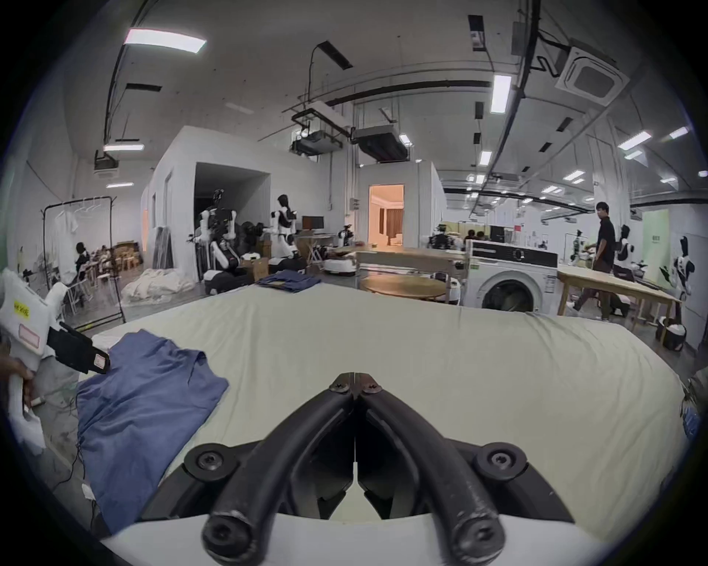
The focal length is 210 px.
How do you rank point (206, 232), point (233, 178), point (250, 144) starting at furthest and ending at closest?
1. point (233, 178)
2. point (250, 144)
3. point (206, 232)

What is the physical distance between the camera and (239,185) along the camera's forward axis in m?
4.83

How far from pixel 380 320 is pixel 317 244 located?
440.7 centimetres

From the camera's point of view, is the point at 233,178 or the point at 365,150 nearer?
the point at 233,178

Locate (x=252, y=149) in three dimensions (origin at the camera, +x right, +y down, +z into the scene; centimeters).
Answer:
(-232.0, -303.8, 378.5)

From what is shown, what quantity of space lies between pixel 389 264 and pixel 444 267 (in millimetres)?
401

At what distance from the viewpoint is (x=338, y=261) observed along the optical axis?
395.6 centimetres

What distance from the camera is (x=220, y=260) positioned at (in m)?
2.49

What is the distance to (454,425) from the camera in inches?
10.13

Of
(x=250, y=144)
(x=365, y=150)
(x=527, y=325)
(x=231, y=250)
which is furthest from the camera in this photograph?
(x=365, y=150)

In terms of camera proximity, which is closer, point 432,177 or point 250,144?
point 250,144

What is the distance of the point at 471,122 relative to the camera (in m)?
5.23

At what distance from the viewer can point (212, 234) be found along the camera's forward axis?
8.094 feet

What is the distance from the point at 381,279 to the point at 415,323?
1.28 m

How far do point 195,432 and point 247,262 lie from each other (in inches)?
117.69

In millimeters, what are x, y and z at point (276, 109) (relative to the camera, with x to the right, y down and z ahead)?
(-2308, -5166, 4550)

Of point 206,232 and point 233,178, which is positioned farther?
point 233,178

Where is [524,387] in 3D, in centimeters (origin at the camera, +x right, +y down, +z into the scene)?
(35.5, 21.7, 30.4)

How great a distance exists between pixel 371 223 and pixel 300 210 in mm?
2443

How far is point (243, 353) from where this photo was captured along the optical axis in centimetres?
43.2

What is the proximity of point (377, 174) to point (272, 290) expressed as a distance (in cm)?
624.8

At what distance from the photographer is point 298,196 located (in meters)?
5.34

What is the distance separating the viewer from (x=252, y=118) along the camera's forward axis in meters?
4.60
